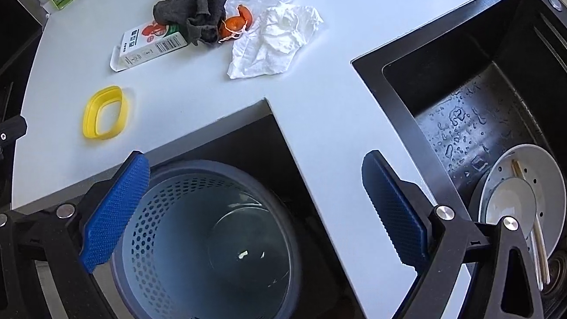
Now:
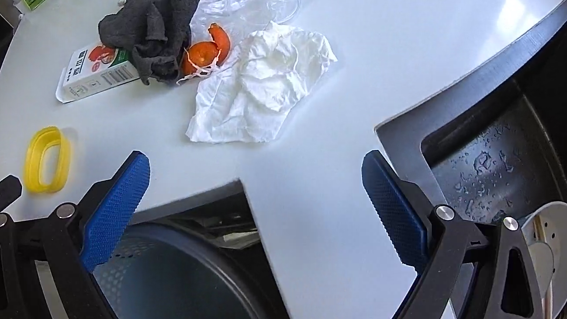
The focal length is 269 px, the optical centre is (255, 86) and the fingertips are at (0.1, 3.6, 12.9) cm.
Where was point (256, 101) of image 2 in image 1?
[273, 48]
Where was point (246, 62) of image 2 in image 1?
[265, 26]
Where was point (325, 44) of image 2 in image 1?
[315, 12]
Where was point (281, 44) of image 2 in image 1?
[287, 13]
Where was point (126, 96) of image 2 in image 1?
[176, 58]
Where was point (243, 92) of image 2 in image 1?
[265, 44]
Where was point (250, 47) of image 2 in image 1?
[267, 17]
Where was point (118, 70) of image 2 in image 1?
[170, 40]
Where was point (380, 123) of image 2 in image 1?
[354, 58]
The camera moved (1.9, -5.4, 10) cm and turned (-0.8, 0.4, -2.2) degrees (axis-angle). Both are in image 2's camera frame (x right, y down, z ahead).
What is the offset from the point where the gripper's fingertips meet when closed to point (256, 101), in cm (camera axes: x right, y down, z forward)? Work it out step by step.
Match in image 1: (273, 48)
Lens distortion: small
Corrected for the turn = (273, 48) rotated by (0.8, -0.4, 2.2) degrees = (273, 45)
Parallax in y = 45 - 101 = -56 px
Pixels from centre = 45 - 86 = -41 px
Depth = (focal length * move down - pixels from centre * move ahead) / parallax = (269 * (-5.4) - (-41) * 10) / (-56) = (-1452.6 - (-410)) / (-56) = -1042.6 / (-56) = 18.6 cm
Right of the camera = (x - centre x) * depth / focal length = (256 - 255) * 18.6 / 269 = 0.1 cm
Down from the camera = (y - centre y) * depth / focal length = (101 - 86) * 18.6 / 269 = 1.0 cm
Offset = (right, down, depth) - fingertips = (0.1, 1.0, 18.6) - (0.1, 3.6, 12.9) = (0.0, -2.6, 5.7) cm
Between the fingers? no
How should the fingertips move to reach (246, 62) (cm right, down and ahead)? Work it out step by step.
Match in image 1: (265, 26)
Lens distortion: small
Corrected for the turn = (265, 26) rotated by (0.8, -0.4, 2.2) degrees = (266, 22)
Parallax in y = 22 - 62 = -40 px
Pixels from centre = 22 - 86 = -64 px
Depth = (focal length * move down - pixels from centre * move ahead) / parallax = (269 * (-5.4) - (-64) * 10) / (-40) = (-1452.6 - (-640)) / (-40) = -812.6 / (-40) = 20.3 cm
Right of the camera = (x - centre x) * depth / focal length = (246 - 255) * 20.3 / 269 = -0.7 cm
Down from the camera = (y - centre y) * depth / focal length = (62 - 86) * 20.3 / 269 = -1.8 cm
Offset = (right, down, depth) - fingertips = (-0.7, -1.8, 20.3) - (0.1, 3.6, 12.9) = (-0.8, -5.4, 7.4) cm
Between the fingers? no
